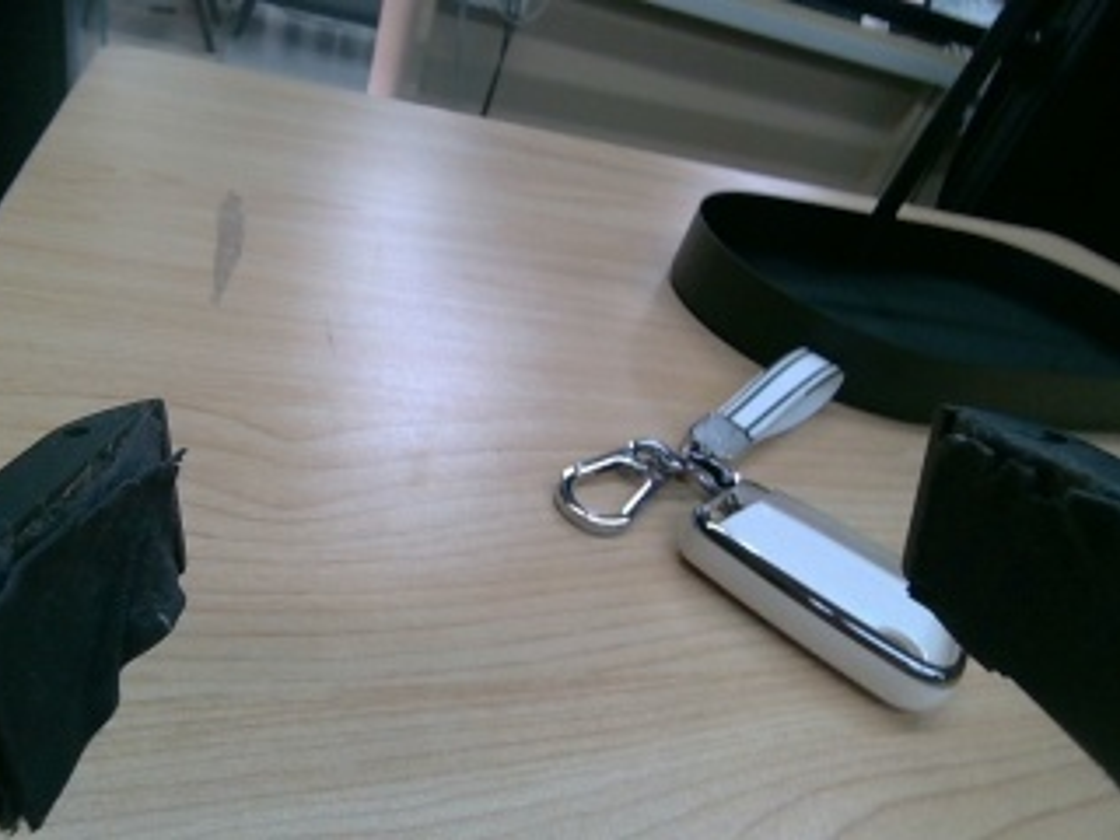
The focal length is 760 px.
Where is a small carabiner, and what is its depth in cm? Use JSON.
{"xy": [642, 463], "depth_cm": 22.0}
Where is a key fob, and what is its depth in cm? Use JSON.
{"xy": [778, 551], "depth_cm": 18.8}
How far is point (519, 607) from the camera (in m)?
0.17
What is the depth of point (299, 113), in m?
0.41
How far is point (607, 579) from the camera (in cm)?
18.4
